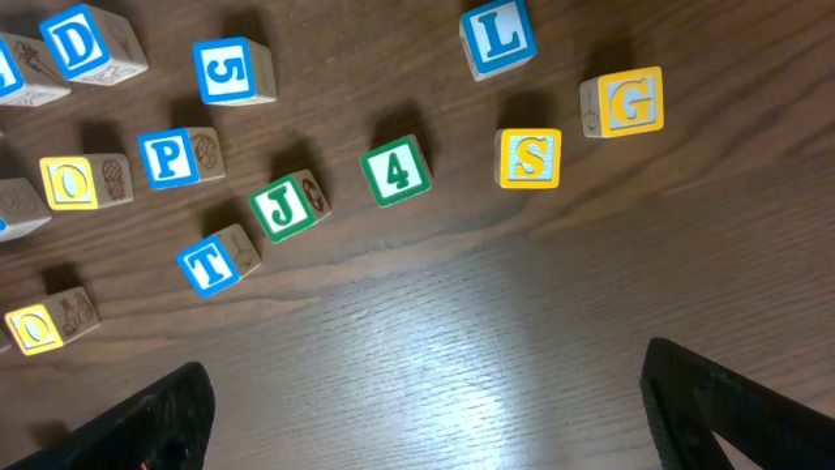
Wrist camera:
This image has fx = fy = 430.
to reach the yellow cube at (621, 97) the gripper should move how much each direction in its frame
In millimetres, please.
101 mm right, 46 mm up, 143 mm forward
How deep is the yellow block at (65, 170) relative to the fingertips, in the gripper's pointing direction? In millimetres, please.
156 mm
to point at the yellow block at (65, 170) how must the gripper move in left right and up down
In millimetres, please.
197 mm left, 5 mm up
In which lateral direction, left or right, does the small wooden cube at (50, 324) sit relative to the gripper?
left
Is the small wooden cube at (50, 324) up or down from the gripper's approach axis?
down
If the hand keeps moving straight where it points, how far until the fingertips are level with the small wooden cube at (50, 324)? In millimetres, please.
140 mm
